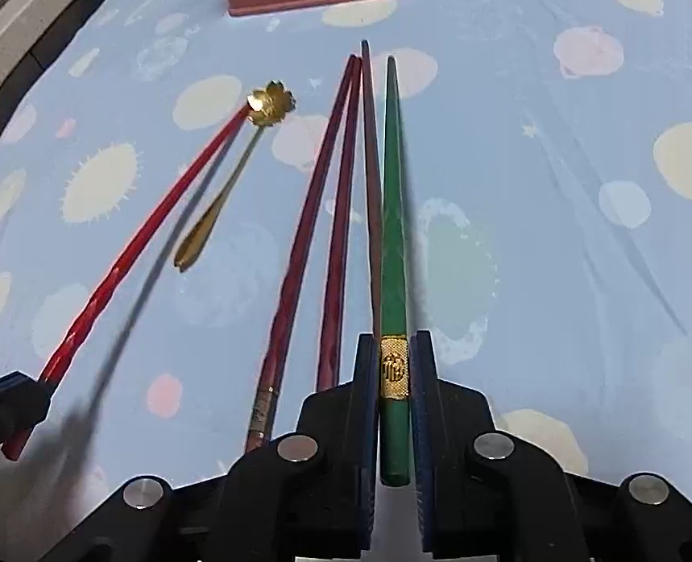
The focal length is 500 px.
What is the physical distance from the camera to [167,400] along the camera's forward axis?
20.2 centimetres

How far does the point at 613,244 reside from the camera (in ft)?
0.59

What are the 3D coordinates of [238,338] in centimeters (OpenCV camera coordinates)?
(-4.6, 2.5, 20.8)

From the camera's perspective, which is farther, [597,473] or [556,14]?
[556,14]

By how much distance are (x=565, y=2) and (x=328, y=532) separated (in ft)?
1.05

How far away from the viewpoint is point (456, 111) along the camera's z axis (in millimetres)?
237

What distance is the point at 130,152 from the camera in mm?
294

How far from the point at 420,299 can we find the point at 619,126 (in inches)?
5.13

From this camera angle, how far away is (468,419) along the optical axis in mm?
91

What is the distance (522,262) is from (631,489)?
0.439 ft

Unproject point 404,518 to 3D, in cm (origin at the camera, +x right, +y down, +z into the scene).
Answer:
(1.8, 8.1, 15.5)

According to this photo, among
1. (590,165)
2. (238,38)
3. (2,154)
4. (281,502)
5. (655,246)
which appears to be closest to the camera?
(281,502)

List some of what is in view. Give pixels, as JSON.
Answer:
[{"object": "green chopstick", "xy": [392, 202]}]

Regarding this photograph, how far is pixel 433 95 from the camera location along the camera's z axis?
0.25m

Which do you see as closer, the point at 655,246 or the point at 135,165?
the point at 655,246

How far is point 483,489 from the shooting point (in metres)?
0.07

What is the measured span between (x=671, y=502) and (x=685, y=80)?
0.25 meters

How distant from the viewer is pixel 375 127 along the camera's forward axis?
24.5cm
